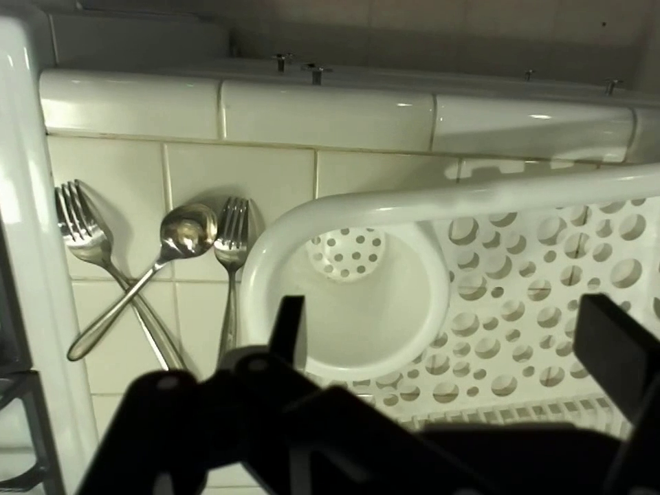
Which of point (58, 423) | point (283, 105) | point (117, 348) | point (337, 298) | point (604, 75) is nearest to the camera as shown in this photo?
point (283, 105)

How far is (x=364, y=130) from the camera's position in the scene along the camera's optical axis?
0.38 metres

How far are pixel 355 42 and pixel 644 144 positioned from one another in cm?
93.5

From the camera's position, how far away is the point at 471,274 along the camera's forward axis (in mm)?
415

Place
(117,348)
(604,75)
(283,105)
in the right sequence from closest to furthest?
(283,105) < (117,348) < (604,75)

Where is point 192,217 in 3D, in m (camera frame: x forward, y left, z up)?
(0.374, 0.101, 0.022)

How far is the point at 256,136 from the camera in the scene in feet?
1.23

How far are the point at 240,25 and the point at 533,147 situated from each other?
0.99 metres

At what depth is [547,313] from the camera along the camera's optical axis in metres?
0.43

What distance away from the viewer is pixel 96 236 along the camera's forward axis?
1.255 feet

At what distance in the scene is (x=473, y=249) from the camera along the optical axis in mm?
409

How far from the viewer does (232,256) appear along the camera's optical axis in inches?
15.65

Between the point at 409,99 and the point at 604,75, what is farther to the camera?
the point at 604,75

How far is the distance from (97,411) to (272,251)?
0.29 m

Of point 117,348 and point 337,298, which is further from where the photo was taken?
point 117,348

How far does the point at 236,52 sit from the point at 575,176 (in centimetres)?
108.5

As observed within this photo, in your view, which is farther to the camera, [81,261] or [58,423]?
[58,423]

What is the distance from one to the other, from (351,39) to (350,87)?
92.3 cm

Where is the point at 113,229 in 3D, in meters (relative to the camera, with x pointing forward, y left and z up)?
(0.397, 0.167, 0.014)

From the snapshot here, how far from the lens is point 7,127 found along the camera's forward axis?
369 mm

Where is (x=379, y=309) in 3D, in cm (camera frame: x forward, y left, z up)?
(37.8, -3.7, -4.7)

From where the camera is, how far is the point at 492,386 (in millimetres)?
458

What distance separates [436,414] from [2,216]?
0.40 metres
